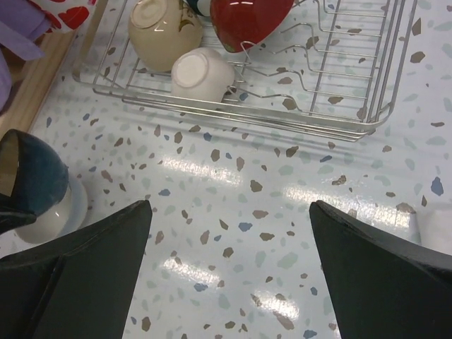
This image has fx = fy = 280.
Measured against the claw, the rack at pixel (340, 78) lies right.
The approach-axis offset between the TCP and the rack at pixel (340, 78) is 27 centimetres.
